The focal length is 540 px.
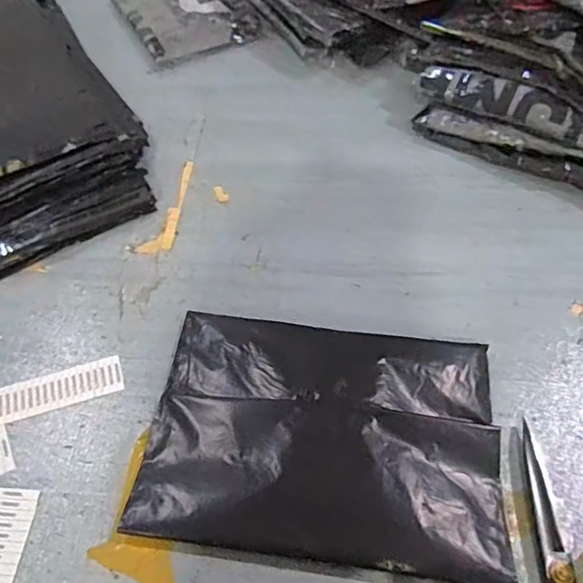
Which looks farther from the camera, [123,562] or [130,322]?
[130,322]

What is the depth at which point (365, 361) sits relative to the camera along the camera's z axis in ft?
1.487

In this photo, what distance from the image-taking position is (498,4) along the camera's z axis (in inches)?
25.28

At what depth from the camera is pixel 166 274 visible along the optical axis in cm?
55.7

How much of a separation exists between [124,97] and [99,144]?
0.151 m

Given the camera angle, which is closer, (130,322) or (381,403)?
(381,403)

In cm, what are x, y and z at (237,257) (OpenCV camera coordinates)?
(-5.6, -3.3, 57.0)

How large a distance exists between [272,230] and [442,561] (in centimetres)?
36.3

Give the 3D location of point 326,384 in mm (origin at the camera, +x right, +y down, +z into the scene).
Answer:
(28, 78, 444)

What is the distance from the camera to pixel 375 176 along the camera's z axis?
645mm

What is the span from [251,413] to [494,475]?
0.638 ft

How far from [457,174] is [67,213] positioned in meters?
0.433

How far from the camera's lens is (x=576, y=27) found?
59.0 cm

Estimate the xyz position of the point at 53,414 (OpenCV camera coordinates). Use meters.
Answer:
(-0.206, 0.107, 0.459)

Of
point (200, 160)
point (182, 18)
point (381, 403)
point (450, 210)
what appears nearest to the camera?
point (381, 403)

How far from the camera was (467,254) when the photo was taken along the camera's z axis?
0.565 meters

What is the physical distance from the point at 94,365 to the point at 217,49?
52.7 centimetres

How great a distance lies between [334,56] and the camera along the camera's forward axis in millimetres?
777

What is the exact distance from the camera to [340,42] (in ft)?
2.528

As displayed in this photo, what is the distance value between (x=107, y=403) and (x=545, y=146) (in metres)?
0.527

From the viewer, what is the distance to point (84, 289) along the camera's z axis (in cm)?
54.5

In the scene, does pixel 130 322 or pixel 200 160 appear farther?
pixel 200 160

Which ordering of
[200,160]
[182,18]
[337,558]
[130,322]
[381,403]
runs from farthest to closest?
[182,18] > [200,160] > [130,322] > [381,403] > [337,558]
